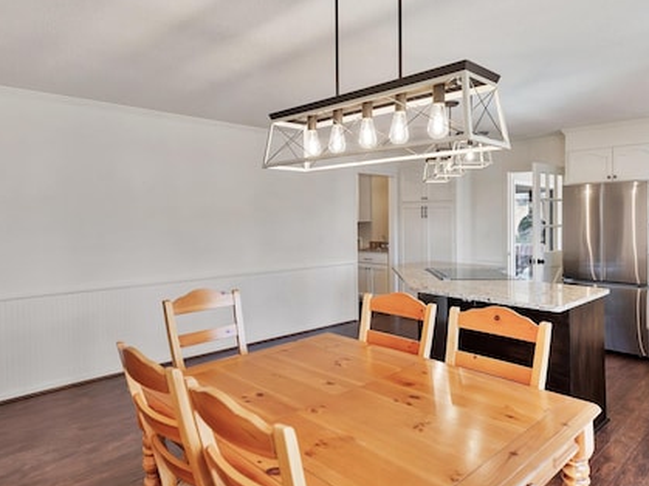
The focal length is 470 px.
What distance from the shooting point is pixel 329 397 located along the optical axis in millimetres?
1651

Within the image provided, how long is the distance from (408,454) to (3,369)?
357cm

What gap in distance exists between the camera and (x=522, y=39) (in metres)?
2.56

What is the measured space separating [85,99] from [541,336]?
12.6 ft

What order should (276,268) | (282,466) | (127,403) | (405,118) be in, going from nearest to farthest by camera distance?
(282,466) < (405,118) < (127,403) < (276,268)

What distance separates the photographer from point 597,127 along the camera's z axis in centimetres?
474

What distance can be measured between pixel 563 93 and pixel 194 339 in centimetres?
328

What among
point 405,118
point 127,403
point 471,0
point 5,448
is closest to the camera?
point 405,118

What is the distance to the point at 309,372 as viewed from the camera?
6.32ft

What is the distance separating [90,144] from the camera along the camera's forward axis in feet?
13.0

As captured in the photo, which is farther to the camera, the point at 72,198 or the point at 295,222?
the point at 295,222

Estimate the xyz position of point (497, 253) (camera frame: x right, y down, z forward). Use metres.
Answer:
(2.22, 0.13, 5.86)

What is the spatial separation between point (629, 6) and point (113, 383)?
4335 mm

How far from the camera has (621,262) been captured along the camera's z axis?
4.36 meters

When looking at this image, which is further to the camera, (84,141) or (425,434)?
(84,141)

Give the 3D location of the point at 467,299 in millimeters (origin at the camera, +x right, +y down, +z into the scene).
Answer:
(927, 366, 2985)

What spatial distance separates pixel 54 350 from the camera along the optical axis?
384 centimetres

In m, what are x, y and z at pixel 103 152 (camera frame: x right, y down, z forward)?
(-1.89, -0.78, 4.04)

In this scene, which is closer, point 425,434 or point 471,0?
point 425,434

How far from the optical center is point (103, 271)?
4086 mm

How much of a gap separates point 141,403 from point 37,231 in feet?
9.31

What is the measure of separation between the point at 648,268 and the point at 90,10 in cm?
479

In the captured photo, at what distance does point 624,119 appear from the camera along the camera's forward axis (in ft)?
14.8
